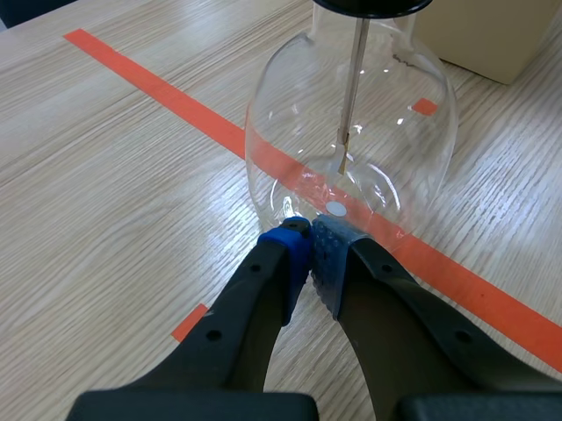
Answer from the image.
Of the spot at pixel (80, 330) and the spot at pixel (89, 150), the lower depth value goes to the spot at pixel (80, 330).
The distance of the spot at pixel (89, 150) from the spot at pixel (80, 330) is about 0.131 metres.
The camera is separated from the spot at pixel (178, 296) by 0.173 metres.
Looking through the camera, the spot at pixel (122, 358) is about 0.157 metres away.
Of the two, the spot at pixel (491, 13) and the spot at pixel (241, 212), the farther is the spot at pixel (491, 13).
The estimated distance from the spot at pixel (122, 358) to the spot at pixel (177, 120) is 0.166 metres.
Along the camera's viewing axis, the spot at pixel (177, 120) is 0.252 metres out.
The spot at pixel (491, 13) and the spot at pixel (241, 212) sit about 0.220 metres from each other.
